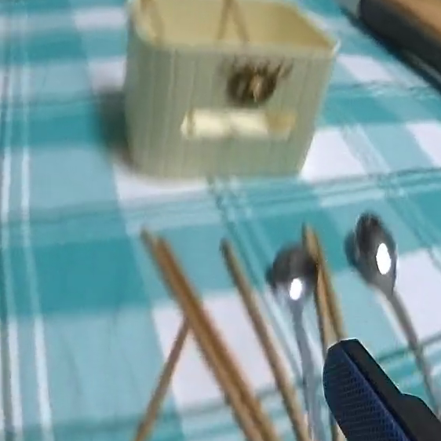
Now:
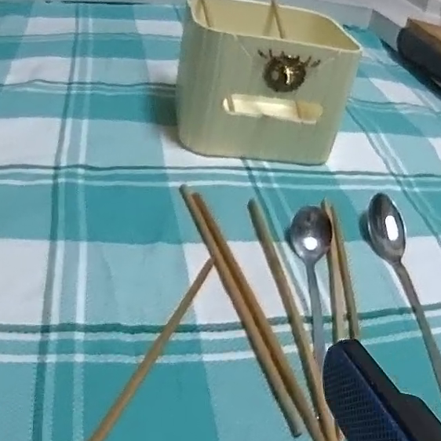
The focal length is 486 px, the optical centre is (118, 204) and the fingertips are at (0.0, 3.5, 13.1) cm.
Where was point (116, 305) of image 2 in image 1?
[85, 399]
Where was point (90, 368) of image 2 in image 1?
out of view
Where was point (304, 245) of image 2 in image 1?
[288, 293]
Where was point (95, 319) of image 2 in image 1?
[63, 418]
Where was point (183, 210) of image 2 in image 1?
[147, 265]
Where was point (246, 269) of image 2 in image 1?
[225, 331]
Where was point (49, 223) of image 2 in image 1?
out of view
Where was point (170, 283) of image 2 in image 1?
[142, 363]
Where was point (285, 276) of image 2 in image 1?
[269, 333]
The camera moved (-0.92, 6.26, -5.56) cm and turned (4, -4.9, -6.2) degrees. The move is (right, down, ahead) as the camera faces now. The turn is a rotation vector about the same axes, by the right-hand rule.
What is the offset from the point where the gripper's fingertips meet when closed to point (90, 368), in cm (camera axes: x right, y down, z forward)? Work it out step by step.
Same point in image 1: out of view, so can't triangulate
Depth ≈ 26.9 cm
Right of the camera ≈ -1.6 cm
Down from the camera ≈ 9.5 cm
From the fingertips = (right, down, depth) - fingertips = (-1.6, 9.5, 26.9) - (0.0, 3.5, 13.1) = (-1.6, 6.0, 13.8) cm
Is that point where the fingertips would close? no
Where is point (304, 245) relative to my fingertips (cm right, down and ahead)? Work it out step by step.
Same point in image 1: (288, 293)
Lens distortion: significant, but it mostly cancels in the depth
Corrected for the turn = (288, 293) rotated by (-4, 4.9, 6.2) degrees = (326, 353)
Disparity in y = 353 - 245 = 108 px
Pixels from centre = 353 - 204 = 149 px
Depth = (focal length × move down - pixels from centre × move ahead) / disparity = (486 × 6.26 - 149 × (-5.56)) / 108 = (3042.36 - (-828.44)) / 108 = 3870.8 / 108 = 35.8 cm
Right of the camera ≈ 14.5 cm
Down from the camera ≈ 3.2 cm
From the fingertips = (right, down, depth) - fingertips = (14.5, 3.2, 35.8) - (0.0, 3.5, 13.1) = (14.5, -0.3, 22.7) cm
Is that point where the fingertips would close? no
